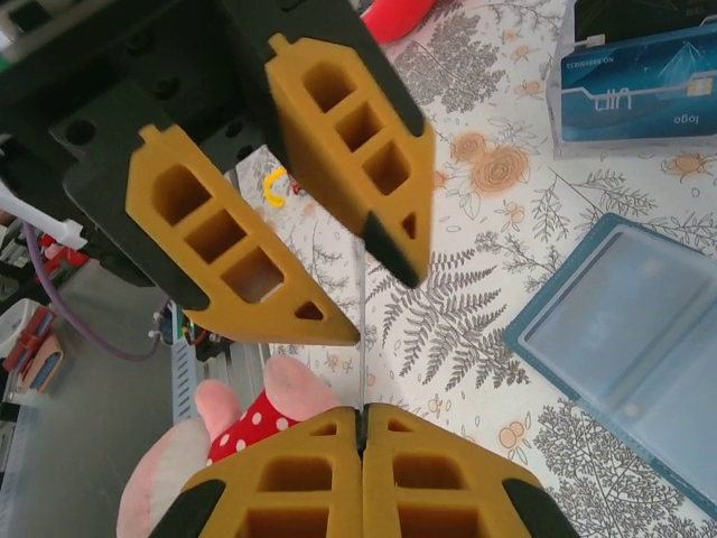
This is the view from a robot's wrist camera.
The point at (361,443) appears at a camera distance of 74 mm.
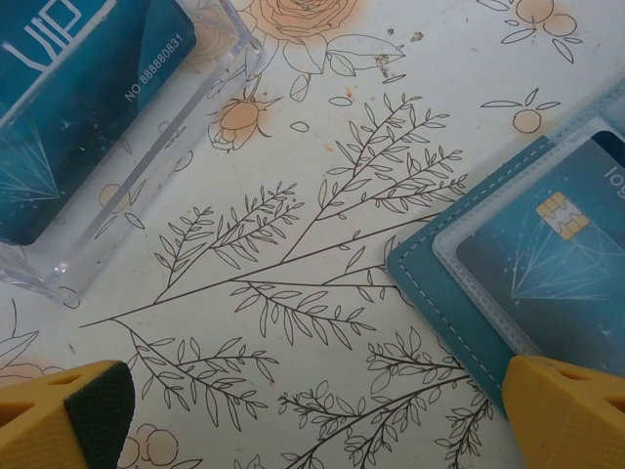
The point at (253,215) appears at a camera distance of 119 mm.
